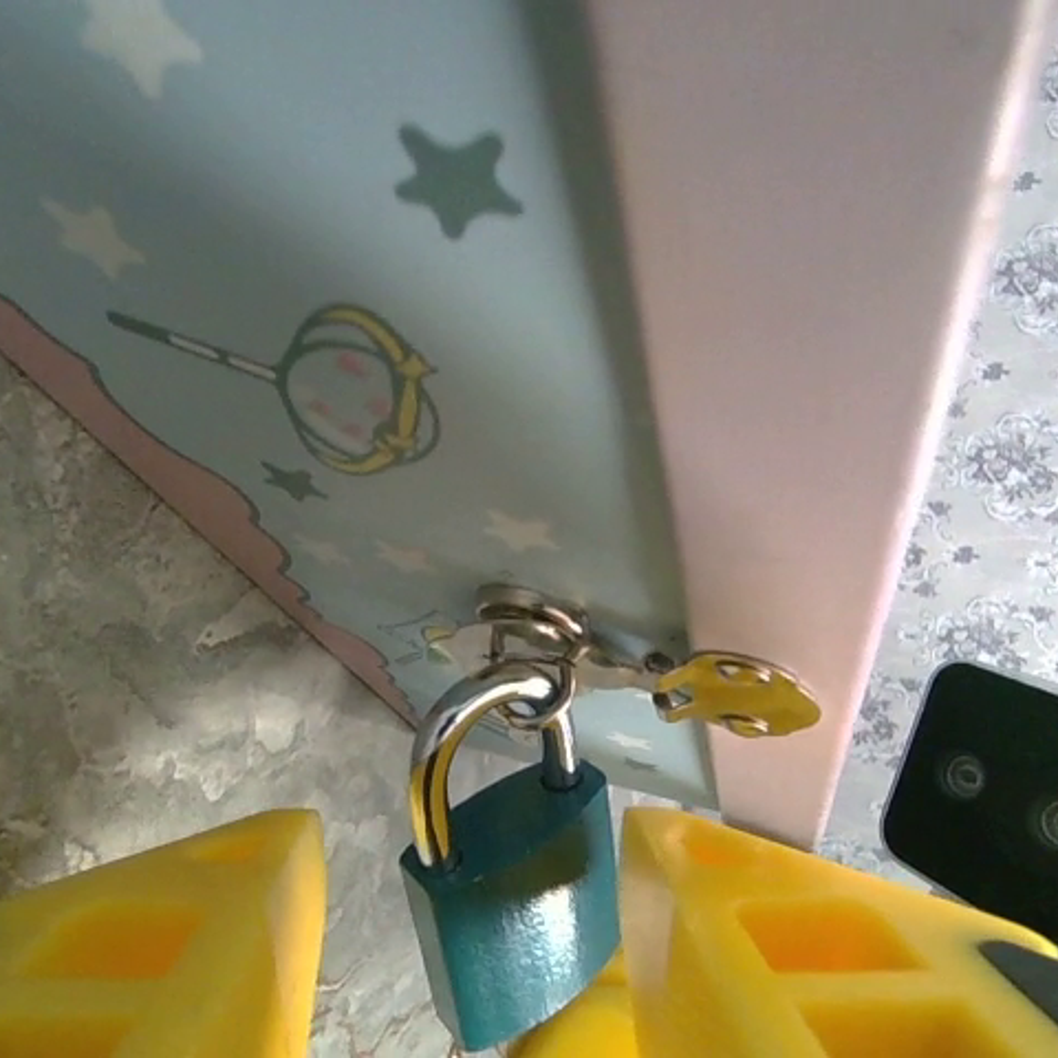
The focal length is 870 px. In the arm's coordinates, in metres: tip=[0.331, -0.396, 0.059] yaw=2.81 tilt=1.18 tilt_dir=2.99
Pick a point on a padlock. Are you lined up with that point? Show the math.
Padlock: at (508, 871)
Where the gripper would land if lowered vertically: (465, 854)
Offset right in the image ≈ 0.003 m
Offset up in the image ≈ -0.003 m
Image right, in the arm's axes = (cos(yaw), sin(yaw)) = (cos(2.81), sin(2.81)) = (-0.946, 0.326)
Image up, in the arm's axes = (-sin(yaw), cos(yaw)) = (-0.326, -0.946)
Move = offset right × image right + offset up × image up = 0.003 × (-0.946, 0.326) + (-0.003) × (-0.326, -0.946) = (-0.002, 0.004) m
Target = tip + move = (0.331, -0.396) + (-0.002, 0.004) = (0.329, -0.392) m
Distance to move = √((-0.002)² + 0.004²) = 0.004 m
Lined up (within 0.02 m)? 0.004 < 0.02, so yes
